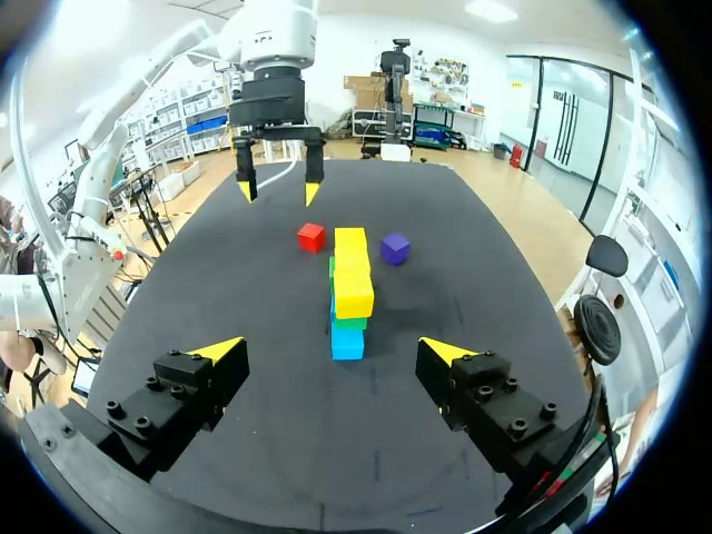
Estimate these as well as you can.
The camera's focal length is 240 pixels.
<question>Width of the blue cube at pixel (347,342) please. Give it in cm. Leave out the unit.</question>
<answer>2.9</answer>
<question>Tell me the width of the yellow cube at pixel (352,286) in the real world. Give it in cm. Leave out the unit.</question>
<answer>2.9</answer>
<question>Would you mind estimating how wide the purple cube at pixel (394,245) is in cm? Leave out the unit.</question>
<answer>4.3</answer>
